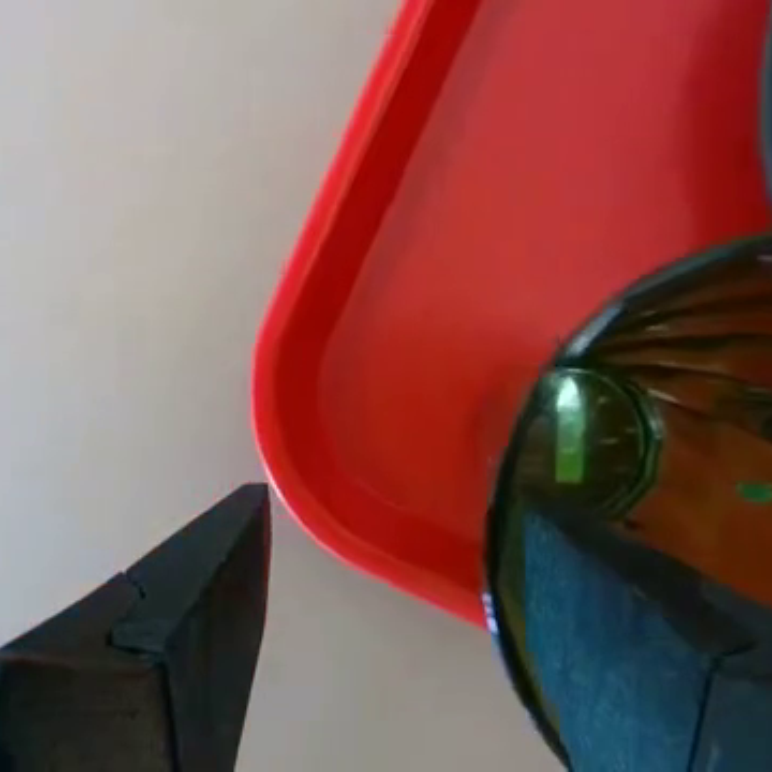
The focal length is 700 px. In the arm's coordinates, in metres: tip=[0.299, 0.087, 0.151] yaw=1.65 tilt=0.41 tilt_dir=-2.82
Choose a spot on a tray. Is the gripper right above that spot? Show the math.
Tray: pixel (545, 164)
Spot straight below the gripper: (396, 466)
Gap right in the image ≈ 0.050 m
Gap up in the image ≈ 0.102 m
Image right, in the arm's axes = (cos(yaw), sin(yaw)) = (cos(1.65), sin(1.65)) = (-0.079, 0.997)
Image up, in the arm's axes = (-sin(yaw), cos(yaw)) = (-0.997, -0.079)
Move = gap right × image right + gap up × image up = 0.050 × (-0.079, 0.997) + 0.102 × (-0.997, -0.079) = (-0.106, 0.042) m
Goal = tip + move = (0.299, 0.087) + (-0.106, 0.042) = (0.193, 0.129) m
Distance to move = √((-0.106)² + 0.042²) = 0.114 m
Lined up (within 0.02 m)? 0.114 ≥ 0.02, so no
